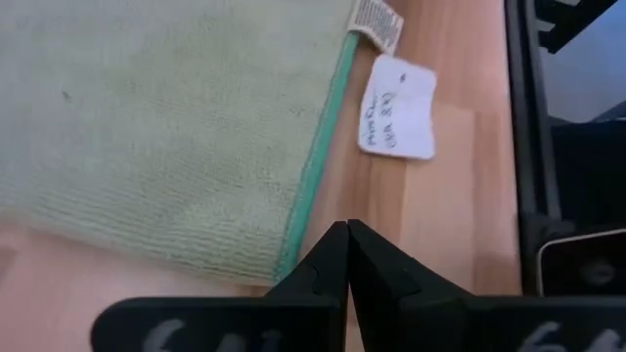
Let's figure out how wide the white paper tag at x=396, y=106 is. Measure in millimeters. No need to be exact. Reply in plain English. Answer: Maybe 34 mm.
